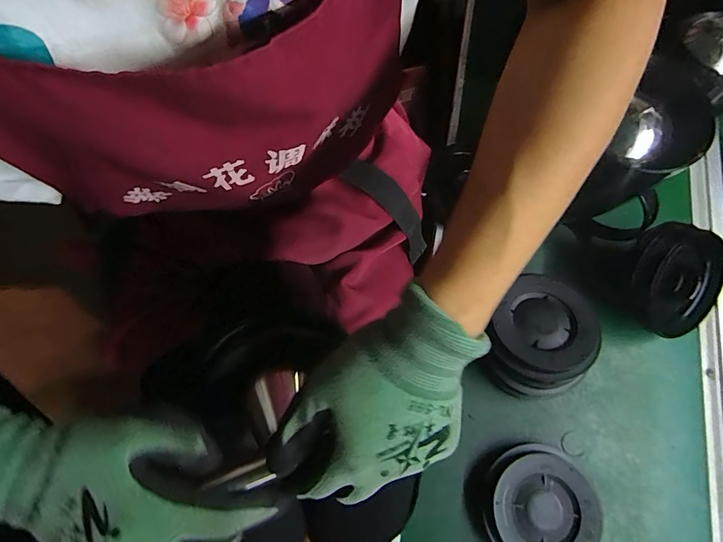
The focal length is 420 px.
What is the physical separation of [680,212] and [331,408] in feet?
1.873

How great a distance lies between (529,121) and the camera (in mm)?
221

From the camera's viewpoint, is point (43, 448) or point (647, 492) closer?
point (43, 448)

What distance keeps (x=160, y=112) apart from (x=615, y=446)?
54.7cm

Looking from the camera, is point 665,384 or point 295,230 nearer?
point 295,230

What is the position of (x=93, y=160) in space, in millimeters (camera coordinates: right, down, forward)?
(-152, -63, 231)

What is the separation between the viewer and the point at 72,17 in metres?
0.163

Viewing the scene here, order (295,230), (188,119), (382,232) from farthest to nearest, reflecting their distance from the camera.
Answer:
(382,232)
(295,230)
(188,119)

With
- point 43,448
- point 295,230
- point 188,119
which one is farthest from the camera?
point 295,230

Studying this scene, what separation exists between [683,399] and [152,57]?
2.020 feet

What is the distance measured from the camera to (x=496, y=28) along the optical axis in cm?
58.6

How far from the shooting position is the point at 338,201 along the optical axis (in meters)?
0.391

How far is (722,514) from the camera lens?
1.501ft

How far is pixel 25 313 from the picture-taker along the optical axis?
0.603 meters

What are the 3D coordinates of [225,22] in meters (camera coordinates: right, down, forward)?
(-0.061, -0.111, 0.181)

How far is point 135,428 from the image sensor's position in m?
0.241

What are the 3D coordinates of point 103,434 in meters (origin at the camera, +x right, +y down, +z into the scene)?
(-0.148, 0.093, 0.237)

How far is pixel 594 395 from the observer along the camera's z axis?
494 millimetres

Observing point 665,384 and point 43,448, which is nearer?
point 43,448

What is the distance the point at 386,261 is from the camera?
17.80 inches

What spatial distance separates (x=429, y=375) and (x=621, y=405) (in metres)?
0.384

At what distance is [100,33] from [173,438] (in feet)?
0.697

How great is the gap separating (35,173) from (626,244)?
0.561 m
